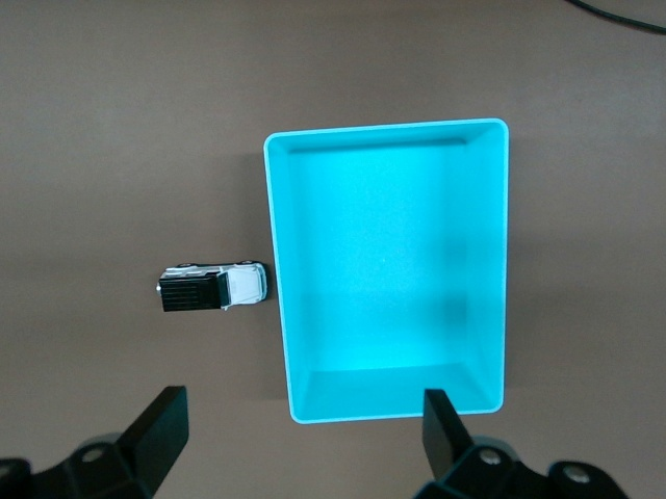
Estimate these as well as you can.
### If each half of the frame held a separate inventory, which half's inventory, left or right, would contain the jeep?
Left.

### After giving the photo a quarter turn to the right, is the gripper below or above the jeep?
Below.

